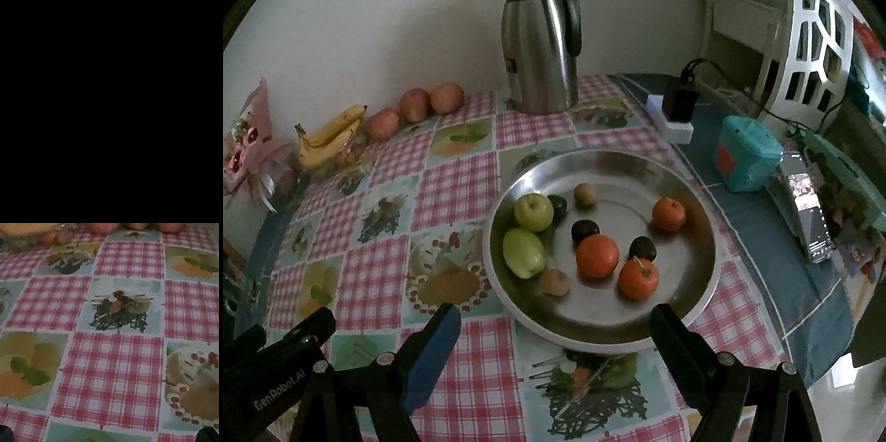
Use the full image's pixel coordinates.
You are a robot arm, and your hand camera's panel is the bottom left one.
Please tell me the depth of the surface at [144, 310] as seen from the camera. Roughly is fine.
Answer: about 0.32 m
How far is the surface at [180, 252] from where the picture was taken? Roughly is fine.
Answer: about 0.41 m
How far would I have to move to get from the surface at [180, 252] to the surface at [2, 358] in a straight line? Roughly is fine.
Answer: about 0.37 m
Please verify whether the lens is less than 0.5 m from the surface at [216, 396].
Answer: yes
